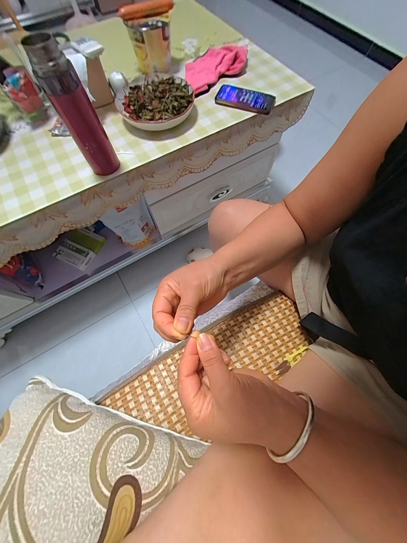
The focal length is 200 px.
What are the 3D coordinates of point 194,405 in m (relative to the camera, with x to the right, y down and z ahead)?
(-0.008, 0.125, 0.183)

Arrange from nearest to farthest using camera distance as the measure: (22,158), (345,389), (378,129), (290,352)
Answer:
1. (378,129)
2. (345,389)
3. (290,352)
4. (22,158)

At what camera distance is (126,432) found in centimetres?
28.8

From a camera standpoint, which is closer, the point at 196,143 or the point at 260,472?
the point at 260,472

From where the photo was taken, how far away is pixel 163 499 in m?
0.250

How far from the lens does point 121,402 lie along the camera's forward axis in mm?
381

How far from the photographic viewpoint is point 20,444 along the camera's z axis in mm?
267

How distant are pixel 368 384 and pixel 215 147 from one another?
2.106 feet

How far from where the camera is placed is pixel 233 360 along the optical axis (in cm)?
38.6

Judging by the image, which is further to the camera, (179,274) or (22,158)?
(22,158)

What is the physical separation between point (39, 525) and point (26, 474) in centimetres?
5.5

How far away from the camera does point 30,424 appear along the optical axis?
0.283 m

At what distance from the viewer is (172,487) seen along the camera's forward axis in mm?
259

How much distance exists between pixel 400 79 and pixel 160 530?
1.735 ft

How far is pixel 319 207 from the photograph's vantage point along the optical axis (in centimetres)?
29.1

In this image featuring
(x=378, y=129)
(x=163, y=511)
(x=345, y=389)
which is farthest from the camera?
(x=345, y=389)

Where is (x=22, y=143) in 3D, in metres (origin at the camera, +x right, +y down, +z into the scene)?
(-0.490, -0.347, 0.532)

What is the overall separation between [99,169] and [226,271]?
433 mm

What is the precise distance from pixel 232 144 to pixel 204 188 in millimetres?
179

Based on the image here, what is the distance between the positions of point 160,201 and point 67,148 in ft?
0.919

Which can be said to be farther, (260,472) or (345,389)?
(345,389)

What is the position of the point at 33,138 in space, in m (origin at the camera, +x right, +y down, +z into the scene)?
(-0.459, -0.361, 0.532)

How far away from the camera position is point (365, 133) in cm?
21.3
